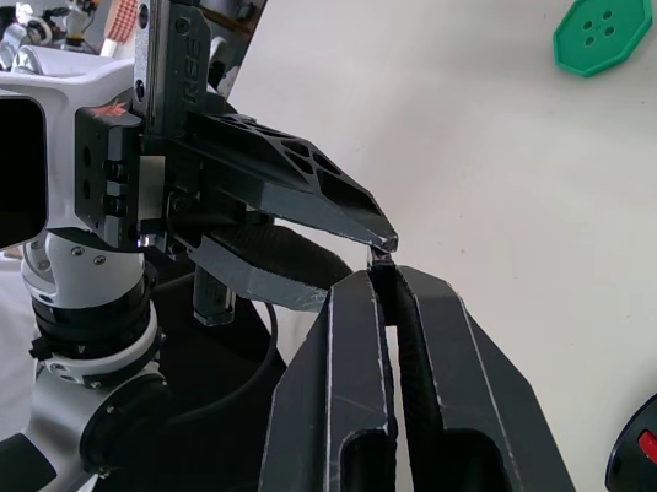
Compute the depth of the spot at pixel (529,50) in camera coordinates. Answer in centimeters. Approx. 26.0 cm.
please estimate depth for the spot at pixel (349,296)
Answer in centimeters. Approx. 8.0 cm.
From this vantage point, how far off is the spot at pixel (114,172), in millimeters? Approx. 142 mm.
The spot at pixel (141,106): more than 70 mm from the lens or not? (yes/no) Yes.
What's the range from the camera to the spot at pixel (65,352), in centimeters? Approx. 26.7 cm.
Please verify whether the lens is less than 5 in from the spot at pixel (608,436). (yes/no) No.
